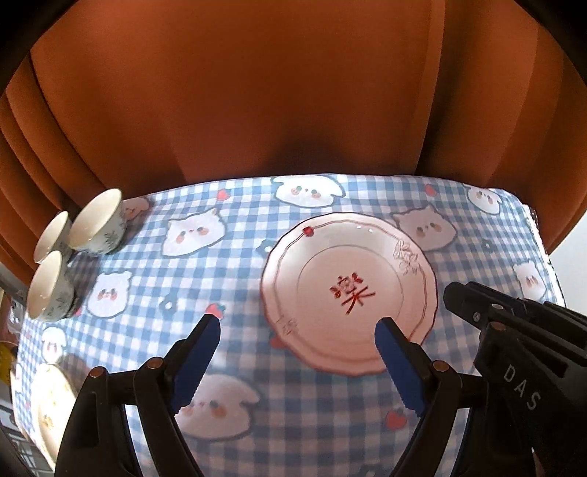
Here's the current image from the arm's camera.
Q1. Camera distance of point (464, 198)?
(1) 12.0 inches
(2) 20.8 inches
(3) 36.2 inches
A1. (1) 12.0 inches

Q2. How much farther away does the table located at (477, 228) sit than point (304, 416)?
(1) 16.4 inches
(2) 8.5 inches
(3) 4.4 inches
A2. (3) 4.4 inches

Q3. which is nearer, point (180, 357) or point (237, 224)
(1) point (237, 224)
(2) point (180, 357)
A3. (2) point (180, 357)

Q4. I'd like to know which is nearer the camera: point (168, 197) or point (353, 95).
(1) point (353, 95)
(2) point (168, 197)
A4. (1) point (353, 95)

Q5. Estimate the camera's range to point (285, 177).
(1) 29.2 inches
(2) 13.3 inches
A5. (2) 13.3 inches

